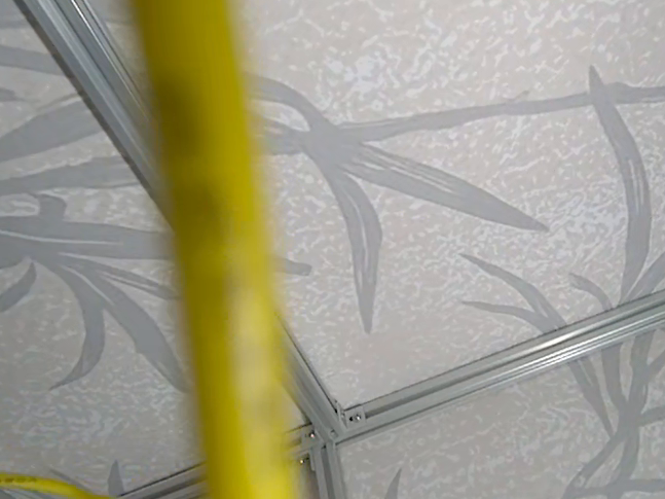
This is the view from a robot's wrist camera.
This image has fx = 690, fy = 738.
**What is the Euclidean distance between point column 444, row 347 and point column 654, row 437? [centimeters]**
28.3 cm.

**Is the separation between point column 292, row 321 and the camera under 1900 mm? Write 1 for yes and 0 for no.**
1

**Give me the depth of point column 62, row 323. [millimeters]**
758 mm.

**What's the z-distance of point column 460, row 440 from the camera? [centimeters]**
90.0 cm.

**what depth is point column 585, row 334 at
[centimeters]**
90.3 cm.

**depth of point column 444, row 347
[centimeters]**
89.5 cm.

